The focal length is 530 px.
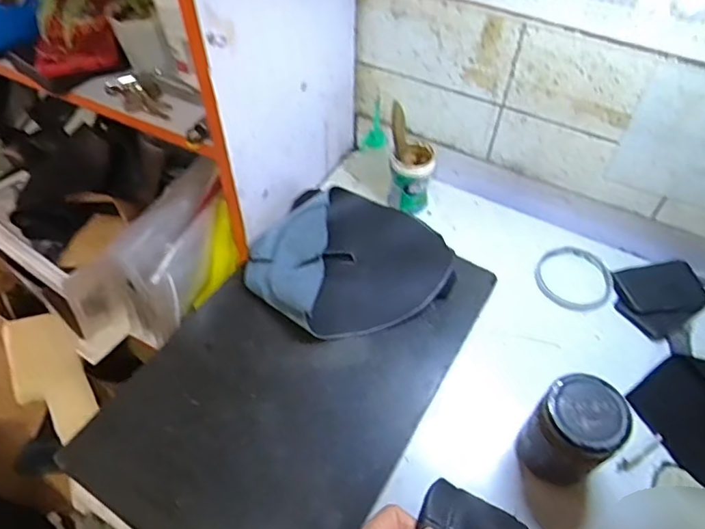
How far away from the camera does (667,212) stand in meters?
0.550

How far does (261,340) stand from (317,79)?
0.290 m

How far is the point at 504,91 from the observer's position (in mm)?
581

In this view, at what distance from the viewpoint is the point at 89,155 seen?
0.699 meters

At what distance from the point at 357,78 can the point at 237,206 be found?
0.829 ft

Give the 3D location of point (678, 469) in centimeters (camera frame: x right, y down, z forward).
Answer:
(28.6, 18.0, 46.6)

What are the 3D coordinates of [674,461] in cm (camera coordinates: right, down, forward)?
(28.6, 17.5, 47.0)

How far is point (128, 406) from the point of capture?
48.0 cm

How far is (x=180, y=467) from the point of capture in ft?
1.499

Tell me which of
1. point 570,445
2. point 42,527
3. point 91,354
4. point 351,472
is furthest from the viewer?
point 91,354

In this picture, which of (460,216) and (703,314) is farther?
(460,216)

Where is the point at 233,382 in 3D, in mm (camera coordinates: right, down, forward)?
(-111, 111, 496)

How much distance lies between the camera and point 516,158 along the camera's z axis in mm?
625

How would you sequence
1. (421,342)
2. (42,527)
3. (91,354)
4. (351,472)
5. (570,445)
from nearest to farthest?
1. (570,445)
2. (351,472)
3. (421,342)
4. (42,527)
5. (91,354)

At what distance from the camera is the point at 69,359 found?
2.421 ft

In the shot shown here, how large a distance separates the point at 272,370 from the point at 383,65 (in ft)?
1.275

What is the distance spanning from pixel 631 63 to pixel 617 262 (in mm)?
234

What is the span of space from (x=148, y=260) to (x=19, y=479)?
38.2cm

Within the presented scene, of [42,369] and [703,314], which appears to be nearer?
[703,314]

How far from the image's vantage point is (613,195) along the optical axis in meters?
0.576

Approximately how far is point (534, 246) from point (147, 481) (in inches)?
18.86

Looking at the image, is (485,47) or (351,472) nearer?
(351,472)

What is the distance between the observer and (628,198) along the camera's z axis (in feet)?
1.862
